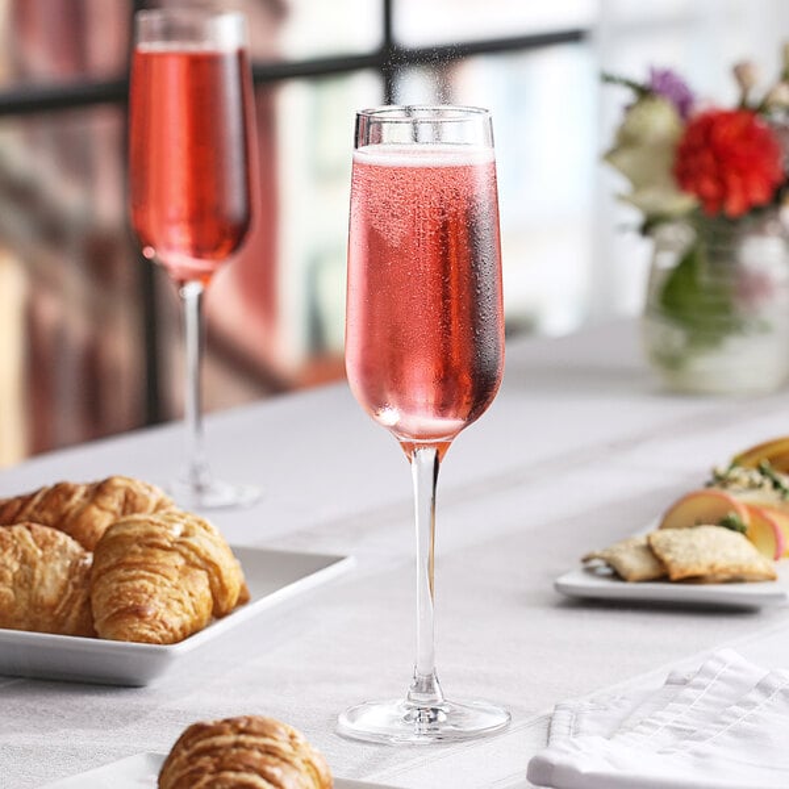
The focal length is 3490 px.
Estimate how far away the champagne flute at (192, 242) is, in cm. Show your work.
Endpoints: (189, 9), (195, 510)
Physical size ~ 23.1 cm
Size in pixels = sqrt((195 - 189)**2 + (510 - 9)**2) = 501 px
Depth = focal length * physical size / size in pixels = 3490 * 23.1 / 501 = 160.9 cm
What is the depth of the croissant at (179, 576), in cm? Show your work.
Endpoints: (89, 588), (248, 588)
Physical size ~ 5.9 cm
Size in pixels = 248 - 89 = 159 px
Depth = focal length * physical size / size in pixels = 3490 * 5.9 / 159 = 129.5 cm
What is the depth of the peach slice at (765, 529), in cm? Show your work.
Endpoints: (772, 506), (772, 560)
Physical size ~ 2.2 cm
Size in pixels = 560 - 506 = 54 px
Depth = focal length * physical size / size in pixels = 3490 * 2.2 / 54 = 142.2 cm
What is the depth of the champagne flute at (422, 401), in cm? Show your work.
Endpoints: (422, 108), (422, 742)
Physical size ~ 22.1 cm
Size in pixels = 742 - 108 = 634 px
Depth = focal length * physical size / size in pixels = 3490 * 22.1 / 634 = 121.7 cm
